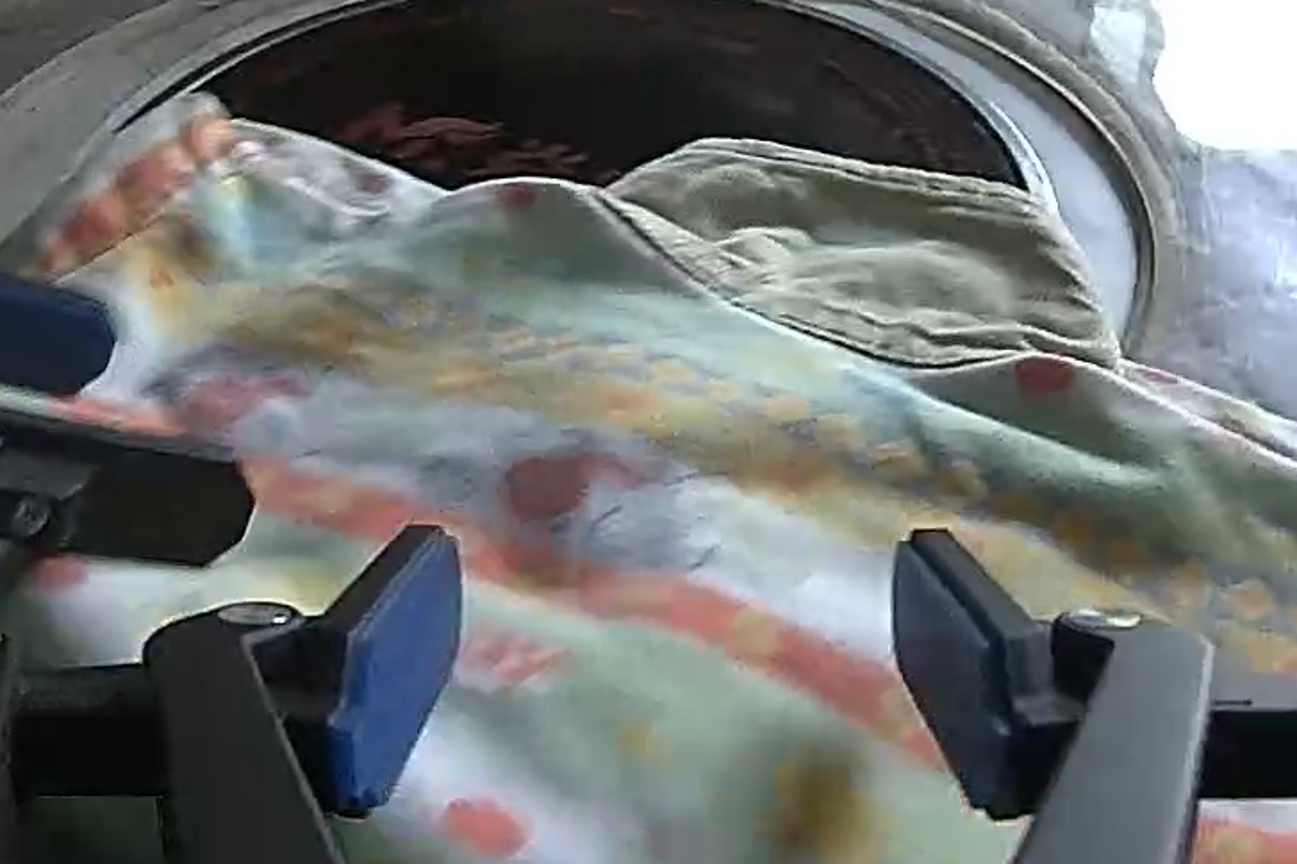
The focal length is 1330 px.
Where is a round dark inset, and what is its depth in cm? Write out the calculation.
Pixel: (570, 74)
Opposite edges: (206, 79), (946, 79)
Apparent span = 946 - 206 = 740 px
Real span ≈ 20.9 cm
Distance = focal length × real span / apparent span = 1330 × 20.9 / 740 = 37.6 cm
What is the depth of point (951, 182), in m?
0.288
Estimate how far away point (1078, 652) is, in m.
0.096
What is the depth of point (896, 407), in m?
0.219
